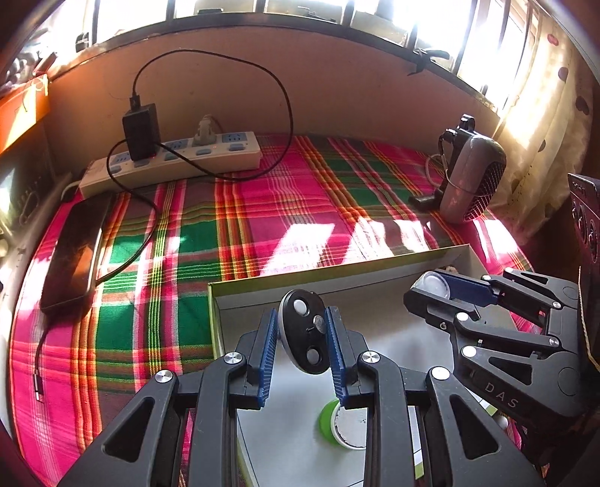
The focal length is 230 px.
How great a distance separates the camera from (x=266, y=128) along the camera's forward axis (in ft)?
1.153

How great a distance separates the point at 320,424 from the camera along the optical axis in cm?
11.1

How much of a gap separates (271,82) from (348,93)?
13.6 centimetres

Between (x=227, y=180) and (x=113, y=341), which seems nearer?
(x=113, y=341)

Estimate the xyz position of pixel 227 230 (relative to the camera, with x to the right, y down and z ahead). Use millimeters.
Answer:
(-66, -22, 200)

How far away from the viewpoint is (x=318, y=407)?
0.395 feet

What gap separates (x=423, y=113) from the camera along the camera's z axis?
0.372m

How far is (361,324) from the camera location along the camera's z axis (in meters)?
0.162

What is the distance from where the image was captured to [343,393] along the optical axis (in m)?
0.066

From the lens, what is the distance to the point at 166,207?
0.213 metres

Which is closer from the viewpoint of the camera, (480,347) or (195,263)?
(480,347)

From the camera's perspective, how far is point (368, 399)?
0.064m

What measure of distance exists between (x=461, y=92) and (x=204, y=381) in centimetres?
63.6

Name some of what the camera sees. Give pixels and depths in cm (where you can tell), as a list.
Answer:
- phone [73, 254]
- black oval disc [303, 331]: 10.5 cm
- green-rimmed lid [337, 423]: 9.0 cm

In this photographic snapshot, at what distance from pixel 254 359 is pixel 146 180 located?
260mm

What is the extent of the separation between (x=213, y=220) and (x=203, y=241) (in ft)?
0.085

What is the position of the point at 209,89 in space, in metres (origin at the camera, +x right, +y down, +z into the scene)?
(-0.141, -0.254, 0.269)

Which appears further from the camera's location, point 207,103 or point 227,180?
point 207,103
